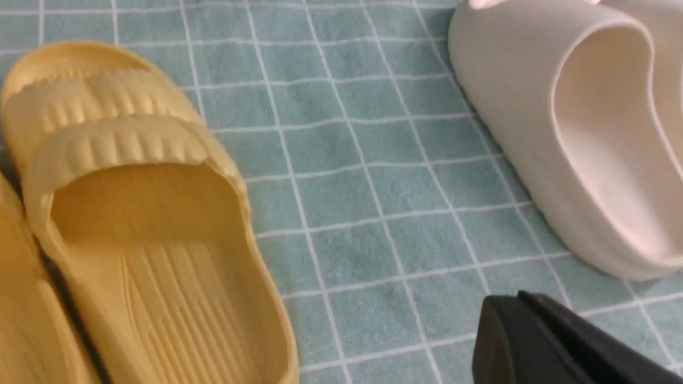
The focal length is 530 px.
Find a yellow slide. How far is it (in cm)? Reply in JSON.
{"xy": [136, 197], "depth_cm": 28.7}
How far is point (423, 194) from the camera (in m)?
0.342
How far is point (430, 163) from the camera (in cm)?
35.9
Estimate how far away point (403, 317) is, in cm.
29.5
